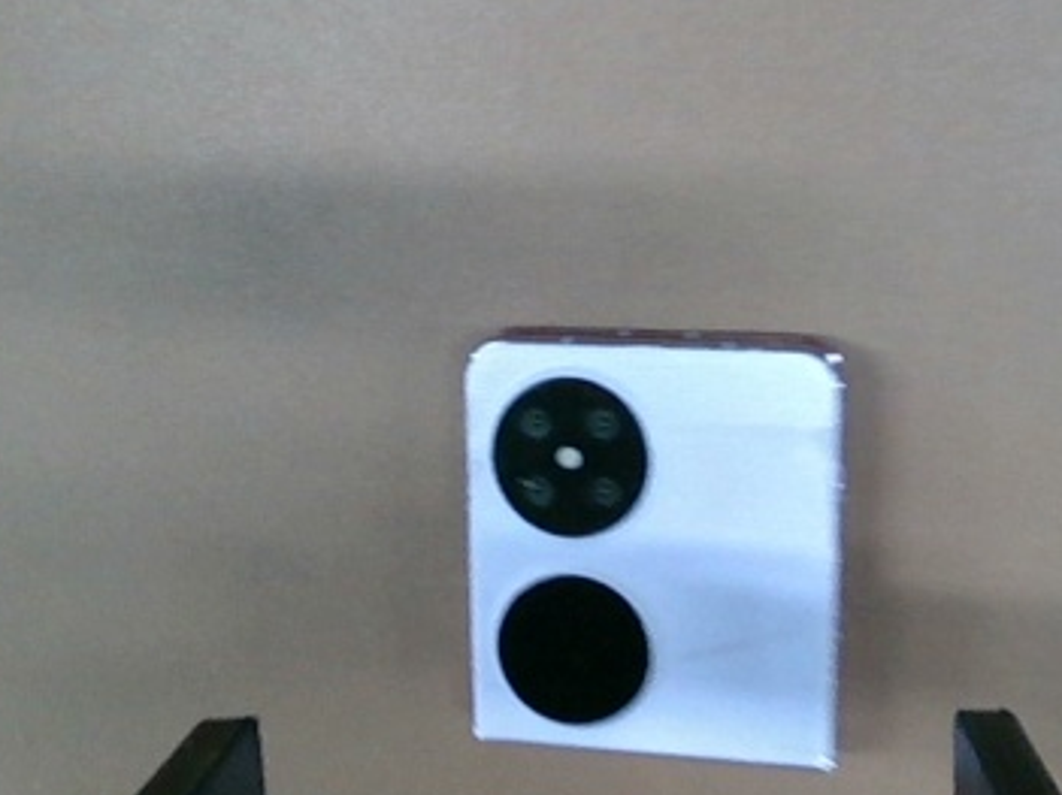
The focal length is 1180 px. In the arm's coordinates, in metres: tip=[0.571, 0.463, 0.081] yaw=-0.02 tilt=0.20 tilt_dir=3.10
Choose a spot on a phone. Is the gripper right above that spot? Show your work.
Phone: pixel (661, 554)
Going straight down, the gripper lands at: (695, 583)
Error right in the picture ≈ -0.006 m
Error up in the picture ≈ 0.006 m
Picture right, in the arm's axes = (cos(yaw), sin(yaw)) = (cos(-0.02), sin(-0.02)) = (1.000, -0.020)
Picture up, in the arm's axes = (-sin(yaw), cos(yaw)) = (0.020, 1.000)
Move = error right · picture right + error up · picture up = -0.006 · (1.000, -0.020) + 0.006 · (0.020, 1.000) = (-0.006, 0.006) m
New position = tip + move = (0.571, 0.463) + (-0.006, 0.006) = (0.565, 0.469) m
Distance to move = √((-0.006)² + 0.006²) = 0.008 m
Lined up (within 0.02 m)? 0.008 < 0.02, so yes
